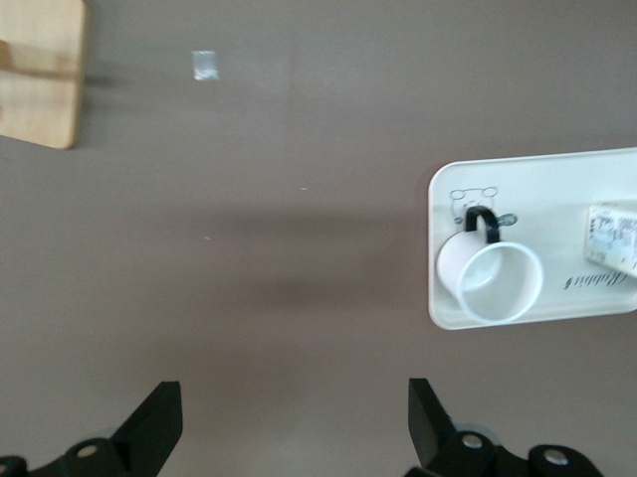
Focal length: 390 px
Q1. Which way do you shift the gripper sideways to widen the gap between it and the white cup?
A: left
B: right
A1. A: left

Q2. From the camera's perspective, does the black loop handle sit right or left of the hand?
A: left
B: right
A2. B: right

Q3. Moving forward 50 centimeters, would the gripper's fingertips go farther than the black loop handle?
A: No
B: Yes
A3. B: Yes

